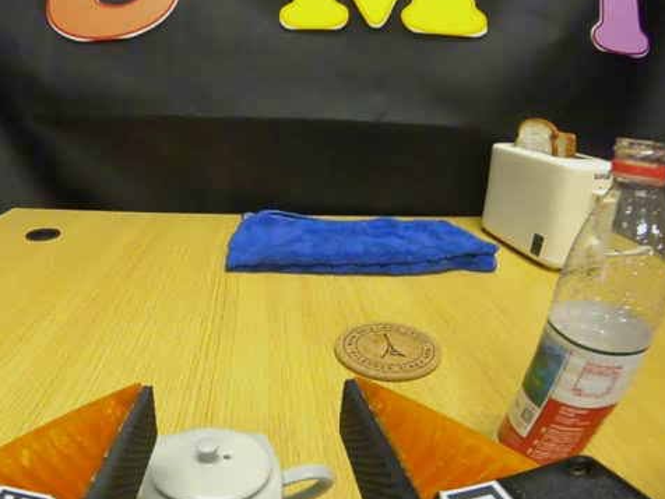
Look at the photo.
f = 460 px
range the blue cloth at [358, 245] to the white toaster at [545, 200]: 10 inches
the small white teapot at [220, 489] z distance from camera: 5 inches
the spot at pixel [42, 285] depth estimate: 16 inches
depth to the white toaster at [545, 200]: 21 inches
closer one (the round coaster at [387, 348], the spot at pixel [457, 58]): the round coaster at [387, 348]
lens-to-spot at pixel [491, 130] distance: 27 inches
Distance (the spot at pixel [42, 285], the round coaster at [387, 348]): 14 inches
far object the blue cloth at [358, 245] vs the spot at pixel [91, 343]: the blue cloth at [358, 245]
